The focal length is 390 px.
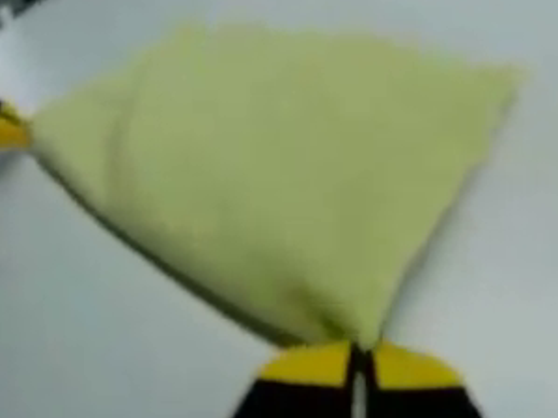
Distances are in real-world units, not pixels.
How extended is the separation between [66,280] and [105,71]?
0.280 meters

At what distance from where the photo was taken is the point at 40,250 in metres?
0.219

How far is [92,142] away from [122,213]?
0.308 feet

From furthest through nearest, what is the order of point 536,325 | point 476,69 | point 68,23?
point 68,23 → point 476,69 → point 536,325

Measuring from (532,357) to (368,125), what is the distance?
136mm

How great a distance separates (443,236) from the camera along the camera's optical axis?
15.5 cm

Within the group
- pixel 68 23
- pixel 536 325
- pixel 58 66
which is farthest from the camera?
pixel 68 23

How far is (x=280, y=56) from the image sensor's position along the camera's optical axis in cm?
27.4

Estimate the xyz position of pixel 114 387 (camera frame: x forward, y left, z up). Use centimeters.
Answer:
(14.8, 7.4, -7.8)

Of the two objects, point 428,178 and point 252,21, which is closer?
point 428,178

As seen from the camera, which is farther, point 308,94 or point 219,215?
point 308,94

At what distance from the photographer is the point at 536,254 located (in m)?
0.136

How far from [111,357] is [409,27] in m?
0.319

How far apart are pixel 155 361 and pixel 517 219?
6.63 inches

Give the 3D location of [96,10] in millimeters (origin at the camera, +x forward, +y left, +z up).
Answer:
(679, 402, 390)

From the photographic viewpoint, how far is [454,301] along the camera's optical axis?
137 mm

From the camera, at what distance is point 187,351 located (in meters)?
0.153

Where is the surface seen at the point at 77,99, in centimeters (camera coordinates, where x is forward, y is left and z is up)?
(32.8, 19.6, 9.5)

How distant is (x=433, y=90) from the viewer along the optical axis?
0.203 meters

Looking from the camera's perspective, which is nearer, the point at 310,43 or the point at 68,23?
the point at 310,43

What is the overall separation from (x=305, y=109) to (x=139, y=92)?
155 millimetres

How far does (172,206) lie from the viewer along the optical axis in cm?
19.2

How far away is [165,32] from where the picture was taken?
42.6 centimetres
